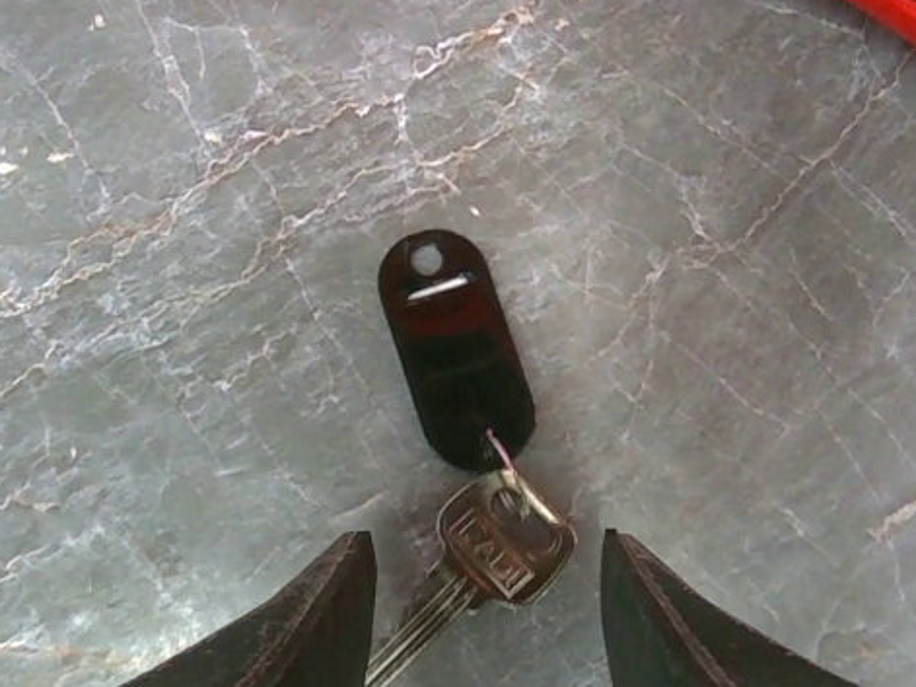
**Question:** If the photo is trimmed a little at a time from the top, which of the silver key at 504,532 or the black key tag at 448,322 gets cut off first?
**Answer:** the black key tag

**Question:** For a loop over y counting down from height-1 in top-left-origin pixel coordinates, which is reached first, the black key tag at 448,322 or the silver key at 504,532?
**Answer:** the silver key

